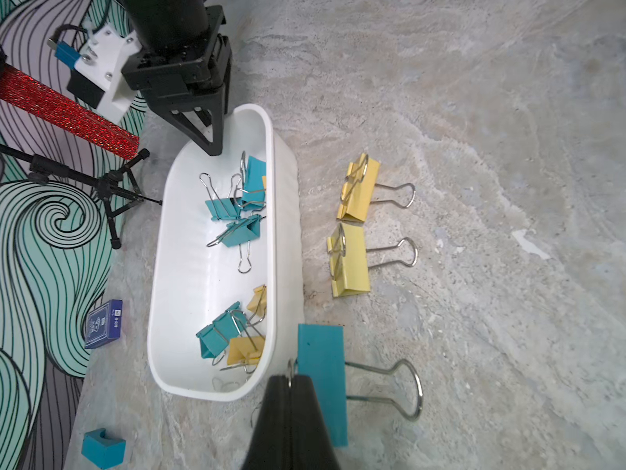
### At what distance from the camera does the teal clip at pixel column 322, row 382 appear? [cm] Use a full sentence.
The estimated depth of the teal clip at pixel column 322, row 382 from the camera is 12.0 centimetres.

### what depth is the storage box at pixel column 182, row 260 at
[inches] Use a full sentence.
Seen from the camera, the storage box at pixel column 182, row 260 lies at a depth of 11.6 inches.

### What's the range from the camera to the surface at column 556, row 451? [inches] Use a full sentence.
The surface at column 556, row 451 appears at a camera distance of 5.8 inches.

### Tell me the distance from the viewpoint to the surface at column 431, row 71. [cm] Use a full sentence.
The surface at column 431, row 71 lies at roughly 23.7 centimetres from the camera.

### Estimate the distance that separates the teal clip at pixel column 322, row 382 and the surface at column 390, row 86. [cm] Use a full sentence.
Between the teal clip at pixel column 322, row 382 and the surface at column 390, row 86, the distance is 24.3 centimetres.

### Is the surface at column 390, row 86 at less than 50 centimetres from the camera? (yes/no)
Yes

